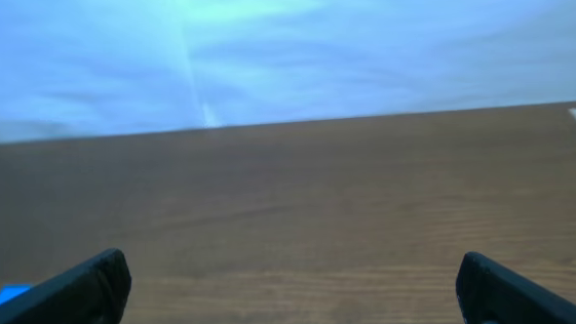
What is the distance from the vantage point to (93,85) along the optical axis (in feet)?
2.322

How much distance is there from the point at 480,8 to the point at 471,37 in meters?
0.049

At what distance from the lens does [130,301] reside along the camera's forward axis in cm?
41.1

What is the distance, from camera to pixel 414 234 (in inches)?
17.75

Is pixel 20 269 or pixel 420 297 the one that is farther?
pixel 20 269

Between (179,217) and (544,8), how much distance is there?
720 millimetres

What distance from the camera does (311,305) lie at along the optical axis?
382 millimetres

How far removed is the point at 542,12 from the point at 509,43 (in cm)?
6.5

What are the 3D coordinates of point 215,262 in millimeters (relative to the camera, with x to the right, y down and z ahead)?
(-97, 135, 448)

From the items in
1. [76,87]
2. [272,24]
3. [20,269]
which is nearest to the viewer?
[20,269]

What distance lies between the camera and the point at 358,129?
26.93 inches

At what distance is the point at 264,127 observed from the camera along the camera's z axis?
0.729 m

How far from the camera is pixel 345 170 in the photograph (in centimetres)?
57.9

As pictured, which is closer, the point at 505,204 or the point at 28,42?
the point at 505,204

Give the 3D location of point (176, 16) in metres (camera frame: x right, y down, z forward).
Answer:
(-0.205, -0.267, 0.620)

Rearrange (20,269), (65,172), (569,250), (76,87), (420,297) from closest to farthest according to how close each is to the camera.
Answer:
(420,297) < (569,250) < (20,269) < (65,172) < (76,87)

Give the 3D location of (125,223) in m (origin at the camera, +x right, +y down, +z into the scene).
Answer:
(-0.257, 0.097, 0.532)

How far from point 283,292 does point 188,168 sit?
331 mm

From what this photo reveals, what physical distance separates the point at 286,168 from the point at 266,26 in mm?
267

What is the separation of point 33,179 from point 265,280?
0.542m

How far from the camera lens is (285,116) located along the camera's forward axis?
0.736 metres

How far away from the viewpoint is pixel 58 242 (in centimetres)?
51.1

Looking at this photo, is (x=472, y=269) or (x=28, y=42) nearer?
(x=472, y=269)
